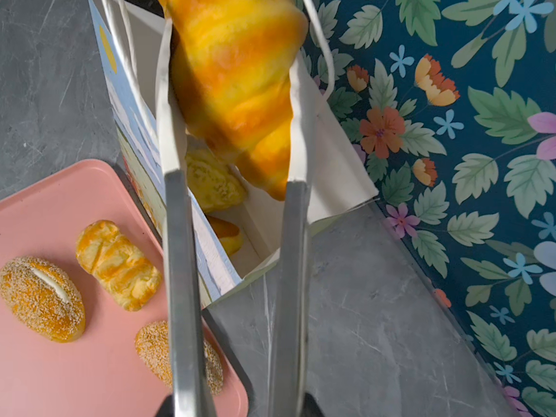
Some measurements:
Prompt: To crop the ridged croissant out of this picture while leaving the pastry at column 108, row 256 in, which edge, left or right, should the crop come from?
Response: right

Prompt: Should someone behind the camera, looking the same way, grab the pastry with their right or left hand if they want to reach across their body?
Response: right

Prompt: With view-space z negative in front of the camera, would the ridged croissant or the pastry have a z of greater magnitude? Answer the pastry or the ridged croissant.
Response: the pastry

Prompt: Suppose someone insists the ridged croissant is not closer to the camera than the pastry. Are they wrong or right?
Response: wrong

